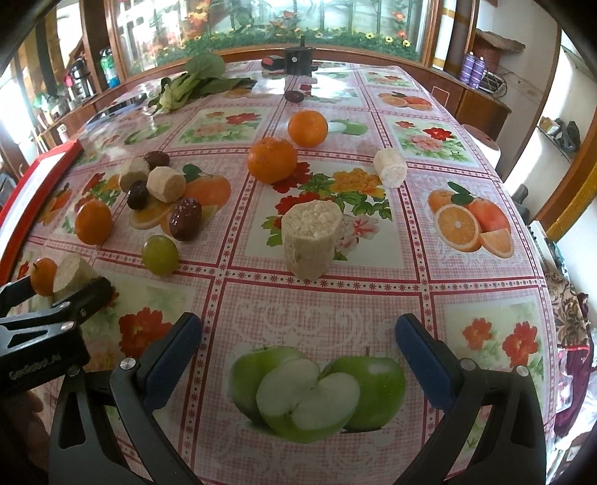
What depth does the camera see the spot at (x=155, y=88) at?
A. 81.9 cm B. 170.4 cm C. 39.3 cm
C.
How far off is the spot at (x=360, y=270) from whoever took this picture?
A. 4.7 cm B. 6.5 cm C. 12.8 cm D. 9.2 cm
C.
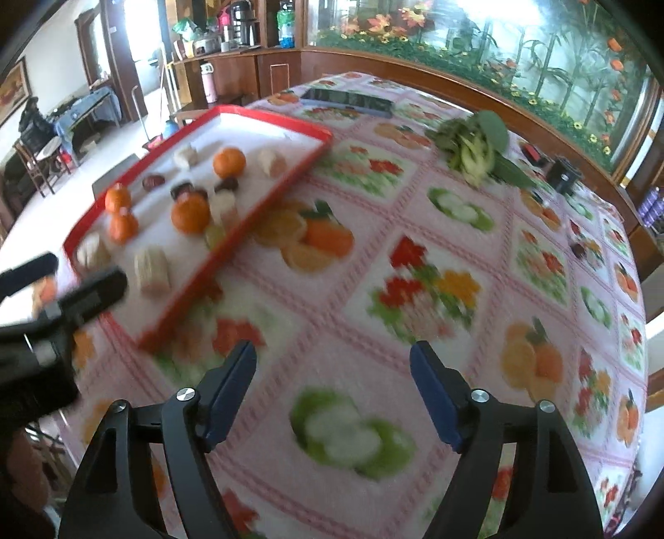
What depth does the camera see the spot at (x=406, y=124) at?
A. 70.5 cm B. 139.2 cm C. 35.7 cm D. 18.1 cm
C.
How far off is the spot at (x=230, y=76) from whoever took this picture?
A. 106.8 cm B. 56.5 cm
A.
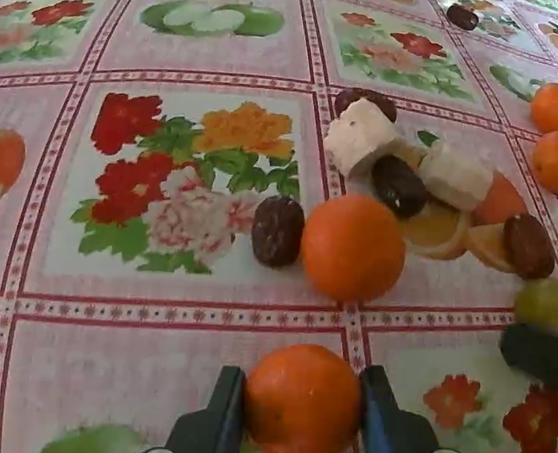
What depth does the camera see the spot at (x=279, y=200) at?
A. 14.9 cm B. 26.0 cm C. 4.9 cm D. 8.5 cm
A.
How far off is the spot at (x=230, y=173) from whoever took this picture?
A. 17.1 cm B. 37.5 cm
A.
